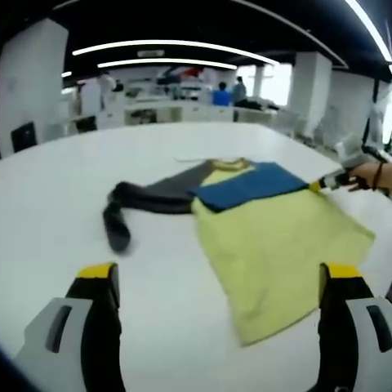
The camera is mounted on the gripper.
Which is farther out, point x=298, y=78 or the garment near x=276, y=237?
Looks like point x=298, y=78.
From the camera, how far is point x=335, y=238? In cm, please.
Maybe 24.5 centimeters.
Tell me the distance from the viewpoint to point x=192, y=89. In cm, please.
The depth is 479.1 centimeters.
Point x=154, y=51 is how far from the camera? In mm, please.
4118 millimeters.
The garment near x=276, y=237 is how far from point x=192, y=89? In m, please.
Roughly 5.694 meters in a straight line.
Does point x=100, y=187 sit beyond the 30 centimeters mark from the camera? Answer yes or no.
Yes
